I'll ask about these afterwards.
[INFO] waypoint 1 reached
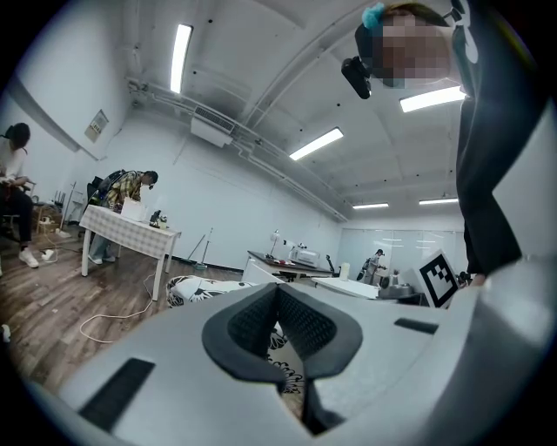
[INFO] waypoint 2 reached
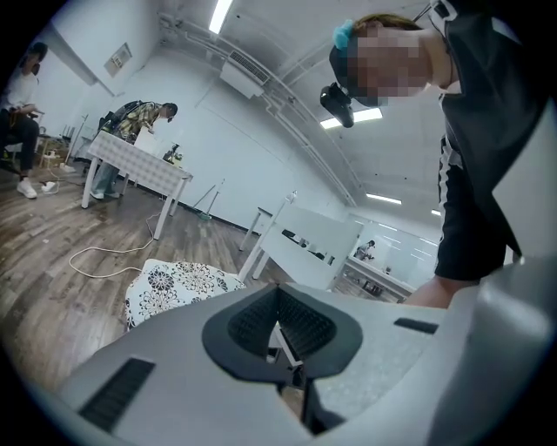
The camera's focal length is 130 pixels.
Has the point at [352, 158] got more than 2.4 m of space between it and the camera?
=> Yes.
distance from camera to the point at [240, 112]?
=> 2.49 m.
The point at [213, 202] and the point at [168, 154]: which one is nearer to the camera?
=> The point at [168, 154].
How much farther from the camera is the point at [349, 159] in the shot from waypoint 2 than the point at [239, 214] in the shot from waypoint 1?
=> 0.82 m.
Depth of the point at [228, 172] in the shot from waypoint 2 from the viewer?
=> 2.82 m.
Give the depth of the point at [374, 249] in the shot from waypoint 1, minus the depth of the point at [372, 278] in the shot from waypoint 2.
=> 3.41 m.
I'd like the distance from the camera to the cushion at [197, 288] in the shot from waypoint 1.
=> 0.12 m.
